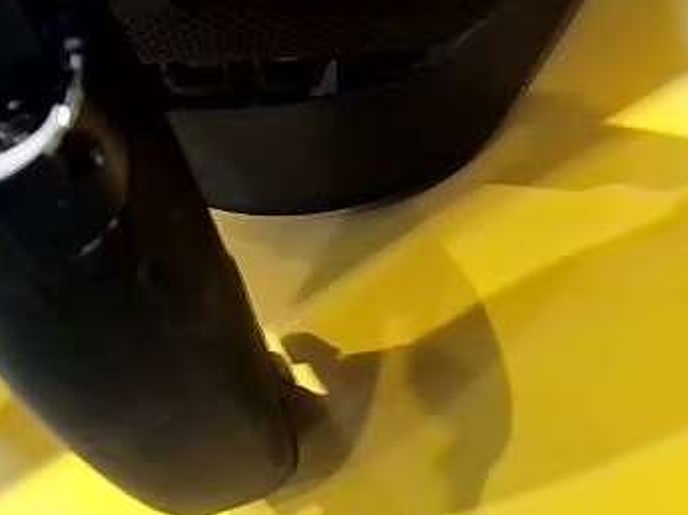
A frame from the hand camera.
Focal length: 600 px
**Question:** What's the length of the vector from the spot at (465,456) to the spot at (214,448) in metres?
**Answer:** 0.033 m or so.

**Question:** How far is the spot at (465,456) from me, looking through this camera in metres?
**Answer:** 0.082 m or so.

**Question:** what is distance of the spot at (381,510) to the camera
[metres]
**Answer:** Roughly 0.081 m.

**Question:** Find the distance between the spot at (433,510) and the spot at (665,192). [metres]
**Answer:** Around 0.057 m, point to point.

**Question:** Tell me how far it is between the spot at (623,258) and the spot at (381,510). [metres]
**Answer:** I'd say 0.049 m.

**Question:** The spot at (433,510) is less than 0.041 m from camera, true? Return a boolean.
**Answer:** false

